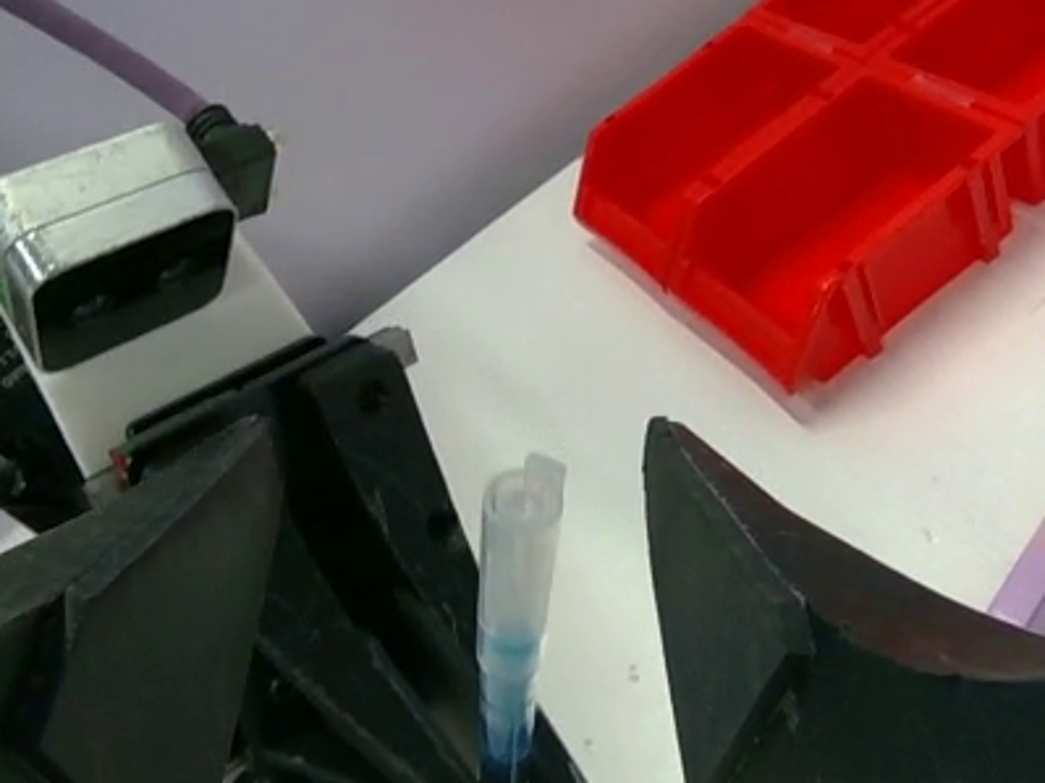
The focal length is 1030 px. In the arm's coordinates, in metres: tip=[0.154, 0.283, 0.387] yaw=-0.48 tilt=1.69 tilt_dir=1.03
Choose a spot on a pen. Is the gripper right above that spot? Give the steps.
Pen: pixel (517, 608)
Spot straight below the gripper: below the image
Error right in the image ~ -0.004 m
Error up in the image ~ -0.009 m (measured in the arm's xy plane; from this camera angle, the point appears above the landing spot)
Image right, in the arm's axes = (cos(yaw), sin(yaw)) = (cos(-0.48), sin(-0.48)) = (0.887, -0.462)
Image up, in the arm's axes = (-sin(yaw), cos(yaw)) = (0.462, 0.887)
Move = error right * image right + error up * image up = -0.004 * (0.887, -0.462) + (-0.009) * (0.462, 0.887) = (-0.008, -0.006) m
New position = tip + move = (0.154, 0.283) + (-0.008, -0.006) = (0.146, 0.277) m
Length of the move = sqrt((-0.008)**2 + (-0.006)**2) = 0.010 m
Lined up (within 0.02 m)? 0.010 < 0.02, so yes
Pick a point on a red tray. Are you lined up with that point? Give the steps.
Red tray: pixel (828, 307)
Spot straight below the gripper: below the image
Error right in the image ~ 0.049 m
Error up in the image ~ 0.298 m
Image right, in the arm's axes = (cos(yaw), sin(yaw)) = (cos(-0.48), sin(-0.48)) = (0.887, -0.462)
Image up, in the arm's axes = (-sin(yaw), cos(yaw)) = (0.462, 0.887)
Move = error right * image right + error up * image up = 0.049 * (0.887, -0.462) + 0.298 * (0.462, 0.887) = (0.181, 0.242) m
New position = tip + move = (0.154, 0.283) + (0.181, 0.242) = (0.335, 0.525) m
Length of the move = sqrt(0.181**2 + 0.242**2) = 0.302 m
Lined up (within 0.02 m)? 0.302 >= 0.02, so no
